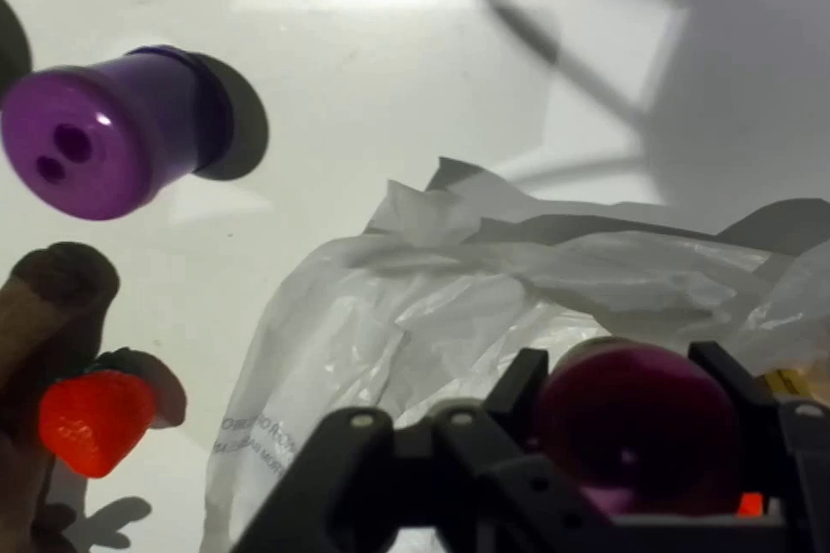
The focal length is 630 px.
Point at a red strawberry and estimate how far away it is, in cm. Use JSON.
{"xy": [95, 405], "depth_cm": 26.6}
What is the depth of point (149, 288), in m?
0.274
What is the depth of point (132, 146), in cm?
18.3
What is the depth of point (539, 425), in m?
0.136
